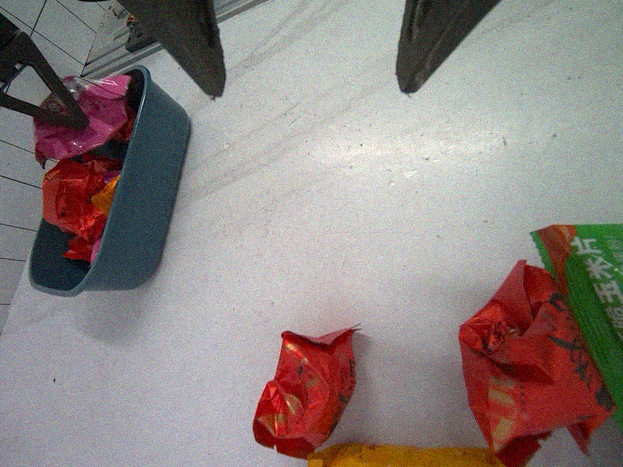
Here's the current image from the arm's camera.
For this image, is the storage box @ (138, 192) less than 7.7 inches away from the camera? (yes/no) no
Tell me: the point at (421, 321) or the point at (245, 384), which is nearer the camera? the point at (421, 321)
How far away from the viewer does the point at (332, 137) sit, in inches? 9.0 inches
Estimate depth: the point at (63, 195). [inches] 10.8 inches
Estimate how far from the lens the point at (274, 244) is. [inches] 9.1 inches
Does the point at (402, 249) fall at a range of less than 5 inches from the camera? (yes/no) no
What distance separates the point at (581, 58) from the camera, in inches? 5.9 inches
